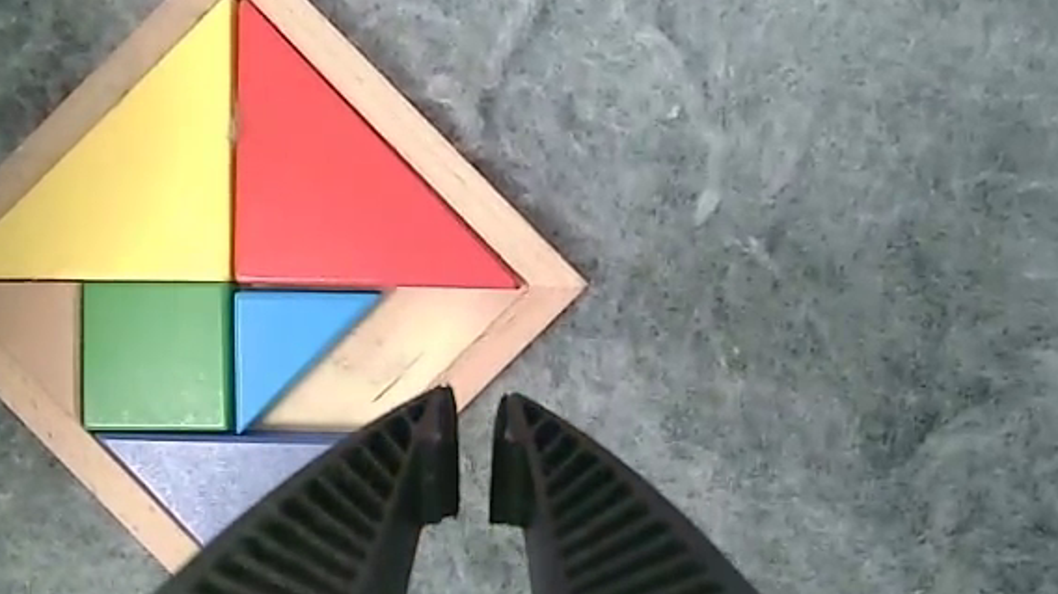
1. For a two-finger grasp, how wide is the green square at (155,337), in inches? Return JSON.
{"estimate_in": 1.4}
